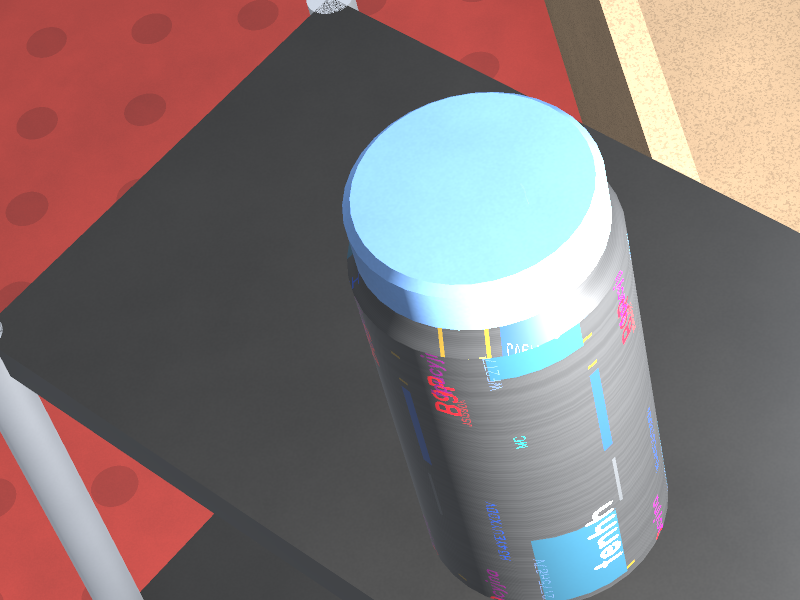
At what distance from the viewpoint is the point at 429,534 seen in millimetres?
590

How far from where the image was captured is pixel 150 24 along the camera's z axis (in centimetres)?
120.5

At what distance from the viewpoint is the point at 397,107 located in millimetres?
695

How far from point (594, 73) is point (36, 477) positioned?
0.345 m

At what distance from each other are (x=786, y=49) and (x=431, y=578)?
579mm

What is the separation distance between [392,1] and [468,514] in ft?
2.178

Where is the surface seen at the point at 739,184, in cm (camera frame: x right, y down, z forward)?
(15.3, -5.2, 107.1)

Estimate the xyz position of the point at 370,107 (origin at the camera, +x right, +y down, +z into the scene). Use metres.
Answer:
(-0.009, -0.057, 0.697)

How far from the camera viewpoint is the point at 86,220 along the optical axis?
1132 mm

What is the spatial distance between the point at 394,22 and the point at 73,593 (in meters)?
0.341

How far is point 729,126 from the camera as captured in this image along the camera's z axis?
1.093 m

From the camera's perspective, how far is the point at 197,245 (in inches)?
26.62

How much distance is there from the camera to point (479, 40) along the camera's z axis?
1.158 metres

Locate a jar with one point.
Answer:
[509, 343]

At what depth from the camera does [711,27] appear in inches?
44.57

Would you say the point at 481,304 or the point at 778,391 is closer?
the point at 481,304

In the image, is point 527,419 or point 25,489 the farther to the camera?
point 25,489

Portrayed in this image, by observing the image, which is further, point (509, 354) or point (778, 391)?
point (778, 391)
